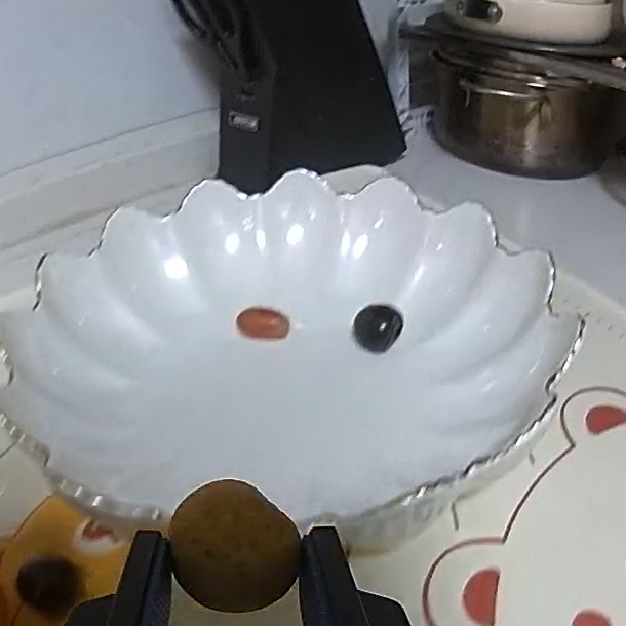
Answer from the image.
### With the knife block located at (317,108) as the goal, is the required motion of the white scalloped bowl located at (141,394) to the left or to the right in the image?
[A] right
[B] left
[A] right

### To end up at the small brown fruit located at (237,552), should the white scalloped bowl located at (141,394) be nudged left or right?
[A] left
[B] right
[B] right

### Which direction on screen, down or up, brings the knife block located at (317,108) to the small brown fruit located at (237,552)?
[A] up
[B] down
[B] down

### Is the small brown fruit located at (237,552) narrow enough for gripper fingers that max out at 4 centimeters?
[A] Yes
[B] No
[A] Yes

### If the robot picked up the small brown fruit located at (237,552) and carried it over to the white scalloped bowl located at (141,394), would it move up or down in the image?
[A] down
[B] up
[B] up

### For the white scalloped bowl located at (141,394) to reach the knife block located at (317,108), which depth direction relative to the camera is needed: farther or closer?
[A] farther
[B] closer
[A] farther

